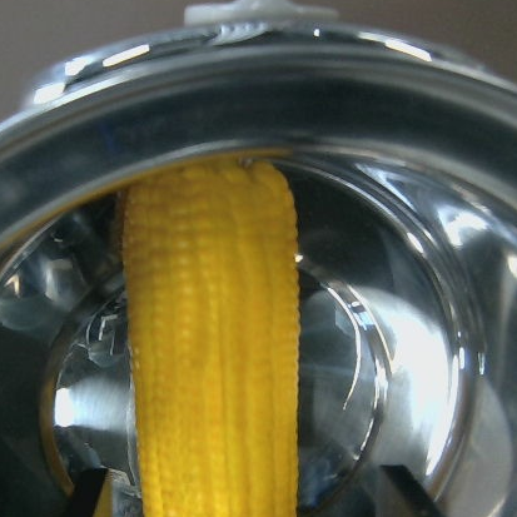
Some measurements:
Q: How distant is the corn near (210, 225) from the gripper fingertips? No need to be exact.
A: about 3 in
